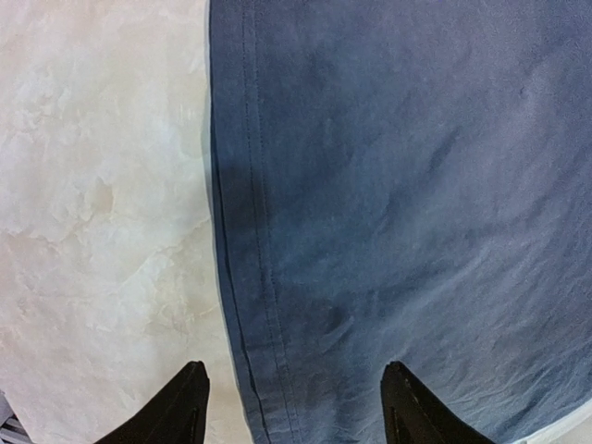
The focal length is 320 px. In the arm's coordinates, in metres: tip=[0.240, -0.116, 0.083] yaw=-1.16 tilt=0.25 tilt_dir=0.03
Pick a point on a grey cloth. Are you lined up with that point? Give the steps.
Grey cloth: pixel (401, 153)
Going straight down, the gripper lands at: (280, 282)
Offset right in the image ≈ 0.068 m
Offset up in the image ≈ 0.073 m
Image right, in the arm's axes = (cos(yaw), sin(yaw)) = (cos(-1.16), sin(-1.16)) = (0.399, -0.917)
Image up, in the arm's axes = (-sin(yaw), cos(yaw)) = (0.917, 0.399)
Move = offset right * image right + offset up * image up = 0.068 * (0.399, -0.917) + 0.073 * (0.917, 0.399) = (0.094, -0.033) m
Goal = tip + move = (0.240, -0.116) + (0.094, -0.033) = (0.334, -0.149) m
Length of the move = sqrt(0.094^2 + (-0.033)^2) = 0.100 m
Lined up (within 0.02 m)? 0.100 >= 0.02, so no
